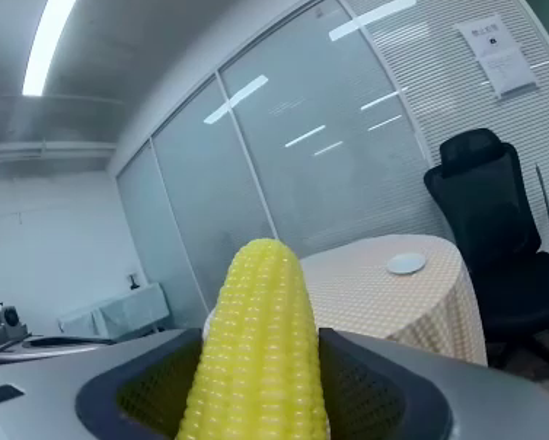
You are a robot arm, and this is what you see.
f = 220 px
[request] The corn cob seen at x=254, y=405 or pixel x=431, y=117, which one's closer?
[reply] The corn cob seen at x=254, y=405.
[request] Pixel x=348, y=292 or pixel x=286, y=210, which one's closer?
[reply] Pixel x=348, y=292.
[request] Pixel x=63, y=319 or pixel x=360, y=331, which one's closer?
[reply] Pixel x=360, y=331.
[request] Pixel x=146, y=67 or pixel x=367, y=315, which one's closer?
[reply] Pixel x=367, y=315.
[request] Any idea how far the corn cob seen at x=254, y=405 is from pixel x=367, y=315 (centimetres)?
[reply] About 49.3 cm.
